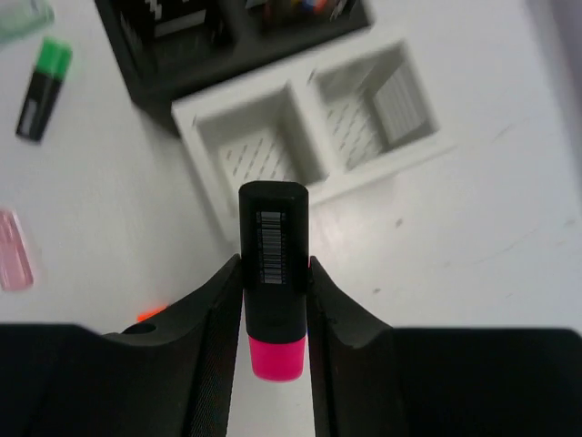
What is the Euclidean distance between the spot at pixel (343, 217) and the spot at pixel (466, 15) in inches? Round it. 10 in
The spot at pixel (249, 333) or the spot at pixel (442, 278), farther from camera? The spot at pixel (442, 278)
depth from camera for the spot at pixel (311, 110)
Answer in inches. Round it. 10 in
